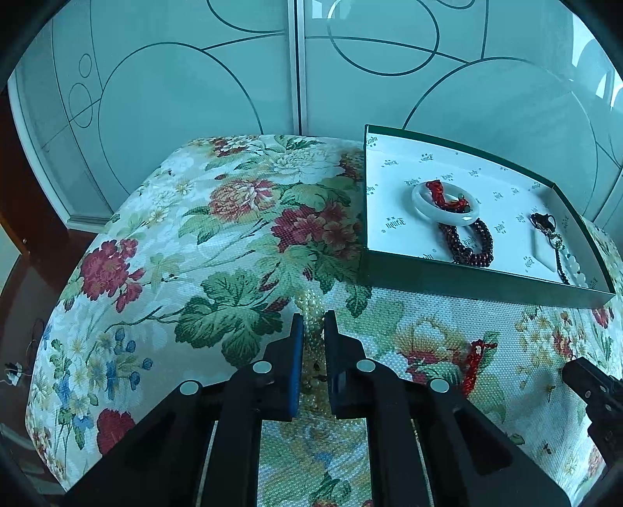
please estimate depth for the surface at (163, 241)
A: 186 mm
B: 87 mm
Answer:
A
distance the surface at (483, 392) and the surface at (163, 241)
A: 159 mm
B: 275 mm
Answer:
B
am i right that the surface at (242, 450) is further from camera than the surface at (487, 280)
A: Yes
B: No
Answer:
B
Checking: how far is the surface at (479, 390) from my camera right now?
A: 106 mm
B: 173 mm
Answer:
A
